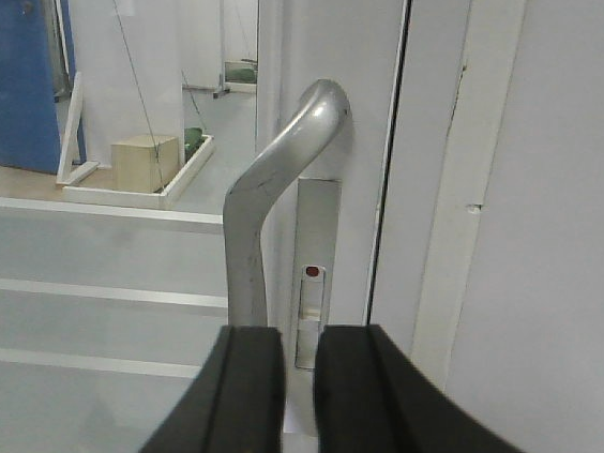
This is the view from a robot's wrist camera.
**Question:** Hey, which is nearer the camera, the surface at 531,213 or the surface at 159,439?
[A] the surface at 159,439
[B] the surface at 531,213
**Answer:** [A]

**Question:** depth of the surface at 375,305
[A] 37 centimeters
[B] 67 centimeters
**Answer:** [A]

**Question:** Give the depth of the surface at 60,224 relative to the camera.
[A] 142 centimeters
[B] 37 centimeters
[C] 73 centimeters
**Answer:** [B]

**Question:** Estimate the camera's range to the surface at 353,368.
[A] 9 centimeters
[B] 17 centimeters
[C] 29 centimeters
**Answer:** [A]

**Question:** What's the depth to the surface at 429,207?
[A] 53 centimeters
[B] 34 centimeters
**Answer:** [B]

**Question:** the depth at the surface at 71,262?
[A] 7 centimeters
[B] 12 centimeters
[C] 21 centimeters
[D] 38 centimeters
**Answer:** [D]

